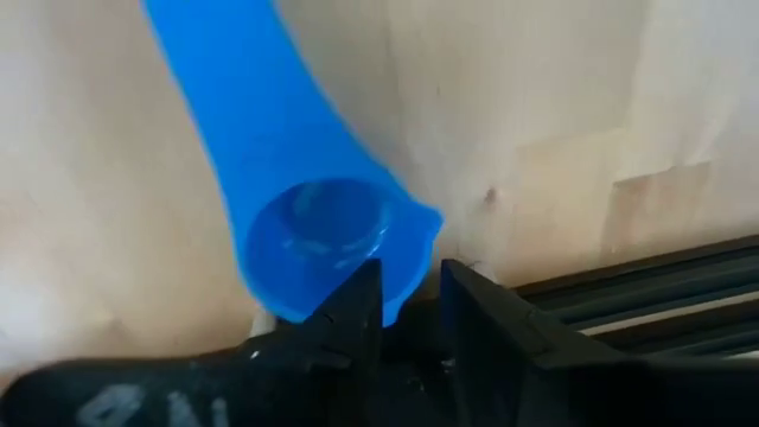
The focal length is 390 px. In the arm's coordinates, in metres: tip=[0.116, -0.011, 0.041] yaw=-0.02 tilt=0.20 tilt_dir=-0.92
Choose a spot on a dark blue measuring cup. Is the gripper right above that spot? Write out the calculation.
Dark blue measuring cup: pixel (323, 212)
Where the gripper would land: (391, 203)
Gap right in the picture: about -0.027 m
Gap up in the picture: about -0.004 m
Picture right, in the arm's axes = (cos(yaw), sin(yaw)) = (cos(-0.02), sin(-0.02)) = (1.000, -0.020)
Picture up, in the arm's axes = (-sin(yaw), cos(yaw)) = (0.020, 1.000)
Move = gap right * picture right + gap up * picture up = -0.027 * (1.000, -0.020) + (-0.004) * (0.020, 1.000) = (-0.027, -0.003) m
Goal = tip + move = (0.116, -0.011) + (-0.027, -0.003) = (0.089, -0.014) m
Length of the move = sqrt((-0.027)^2 + (-0.003)^2) = 0.027 m
Lined up (within 0.02 m)? 0.027 >= 0.02, so no
